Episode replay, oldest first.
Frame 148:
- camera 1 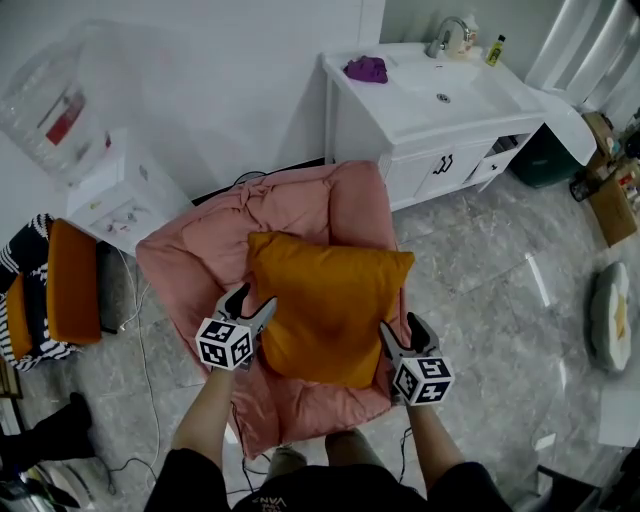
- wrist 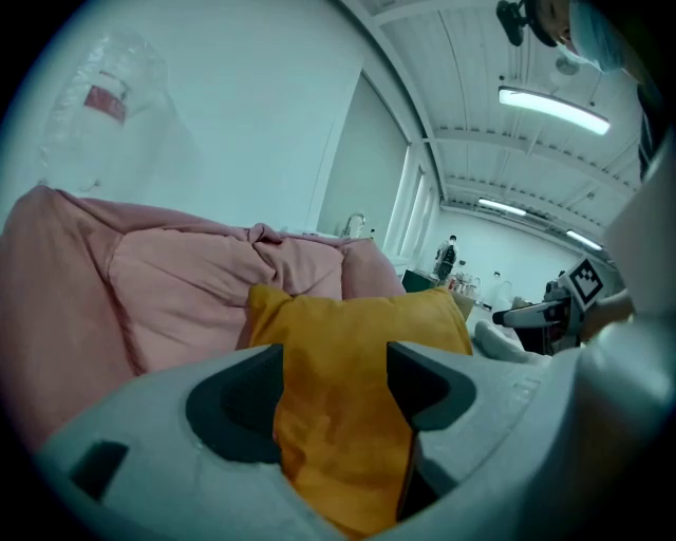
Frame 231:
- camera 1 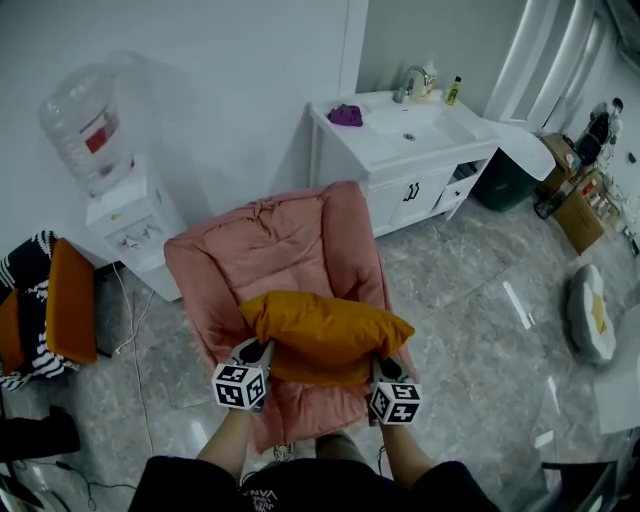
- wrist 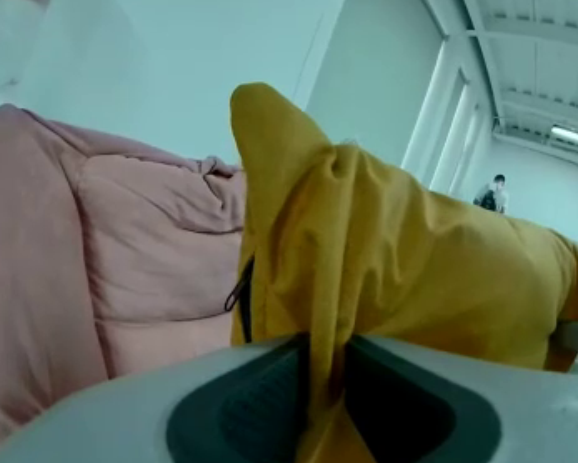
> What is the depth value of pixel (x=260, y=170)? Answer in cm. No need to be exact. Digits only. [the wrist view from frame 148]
68
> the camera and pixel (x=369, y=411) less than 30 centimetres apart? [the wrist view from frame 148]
Yes
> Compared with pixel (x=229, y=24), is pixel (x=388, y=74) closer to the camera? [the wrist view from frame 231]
No
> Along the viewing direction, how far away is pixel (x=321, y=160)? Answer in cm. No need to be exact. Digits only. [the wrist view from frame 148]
92
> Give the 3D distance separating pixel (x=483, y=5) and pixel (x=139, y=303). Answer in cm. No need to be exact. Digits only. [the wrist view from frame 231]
327
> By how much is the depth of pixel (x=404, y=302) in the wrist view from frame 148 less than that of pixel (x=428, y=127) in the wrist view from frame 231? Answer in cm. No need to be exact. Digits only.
191
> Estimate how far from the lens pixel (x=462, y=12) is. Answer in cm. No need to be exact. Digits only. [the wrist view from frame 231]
159
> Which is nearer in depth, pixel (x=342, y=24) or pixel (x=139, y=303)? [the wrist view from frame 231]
pixel (x=139, y=303)
